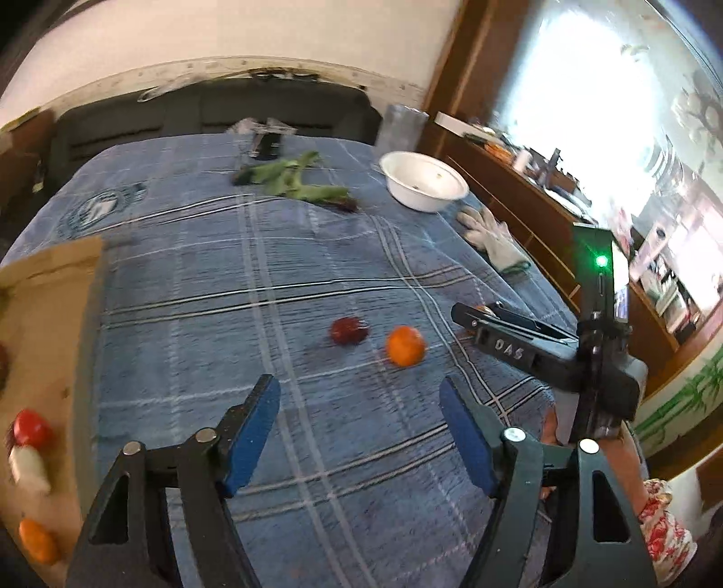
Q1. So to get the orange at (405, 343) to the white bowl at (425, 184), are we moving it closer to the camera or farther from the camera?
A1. Farther

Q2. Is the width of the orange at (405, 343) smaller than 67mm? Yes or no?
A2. Yes

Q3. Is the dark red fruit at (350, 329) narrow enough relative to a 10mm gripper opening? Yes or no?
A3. No

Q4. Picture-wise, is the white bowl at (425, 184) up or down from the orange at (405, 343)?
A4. Up

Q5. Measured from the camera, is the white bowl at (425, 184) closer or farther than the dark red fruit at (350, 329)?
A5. Farther

